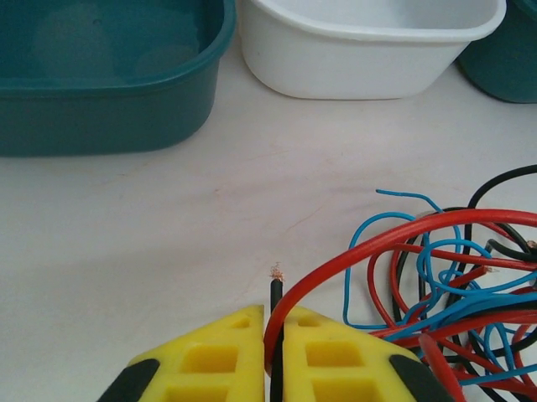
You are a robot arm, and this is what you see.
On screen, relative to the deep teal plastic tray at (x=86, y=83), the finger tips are lower.
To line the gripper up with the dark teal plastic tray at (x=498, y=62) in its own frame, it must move 6.0cm up.
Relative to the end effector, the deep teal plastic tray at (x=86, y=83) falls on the left.
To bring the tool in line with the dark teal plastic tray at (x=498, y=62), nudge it right.
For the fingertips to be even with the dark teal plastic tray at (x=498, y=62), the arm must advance 17.8cm.
